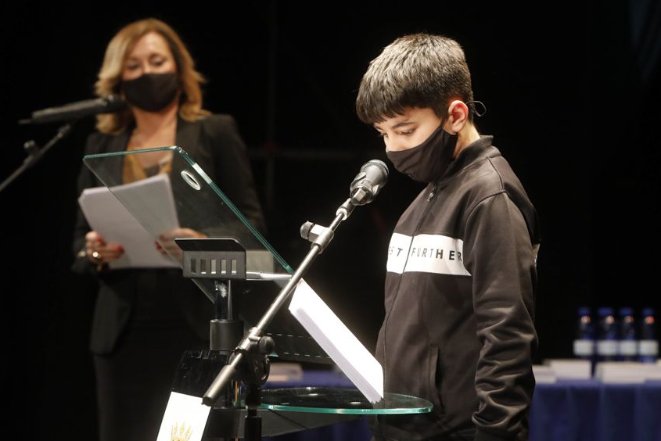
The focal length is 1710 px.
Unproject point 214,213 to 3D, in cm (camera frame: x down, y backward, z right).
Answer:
(-1, -282, -19)

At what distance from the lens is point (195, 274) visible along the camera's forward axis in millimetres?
2878

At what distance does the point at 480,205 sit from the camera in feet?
9.88

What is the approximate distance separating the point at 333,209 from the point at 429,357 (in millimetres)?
4401

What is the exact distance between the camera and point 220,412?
2.70m

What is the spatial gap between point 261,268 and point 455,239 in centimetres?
45

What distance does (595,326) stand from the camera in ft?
23.8

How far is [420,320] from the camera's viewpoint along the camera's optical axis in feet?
10.3

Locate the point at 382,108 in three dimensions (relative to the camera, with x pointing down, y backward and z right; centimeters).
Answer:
(-21, -323, 10)

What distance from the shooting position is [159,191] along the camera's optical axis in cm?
350

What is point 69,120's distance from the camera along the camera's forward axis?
5655 millimetres

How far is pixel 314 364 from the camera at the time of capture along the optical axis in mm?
7650

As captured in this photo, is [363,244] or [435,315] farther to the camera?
[363,244]

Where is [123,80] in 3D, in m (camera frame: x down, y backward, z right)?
(-0.46, -5.62, -0.68)

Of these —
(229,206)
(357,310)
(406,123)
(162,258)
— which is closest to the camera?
(229,206)

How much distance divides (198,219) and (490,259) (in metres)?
0.51

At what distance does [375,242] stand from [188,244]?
4459 millimetres

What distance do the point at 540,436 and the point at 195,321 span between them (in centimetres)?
123

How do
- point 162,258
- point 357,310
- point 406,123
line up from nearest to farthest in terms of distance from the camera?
point 406,123 → point 162,258 → point 357,310

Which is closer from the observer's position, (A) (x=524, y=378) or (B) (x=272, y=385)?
(A) (x=524, y=378)

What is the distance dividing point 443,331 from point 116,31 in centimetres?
487

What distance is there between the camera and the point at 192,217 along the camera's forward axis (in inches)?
118

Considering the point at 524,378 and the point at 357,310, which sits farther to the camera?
the point at 357,310
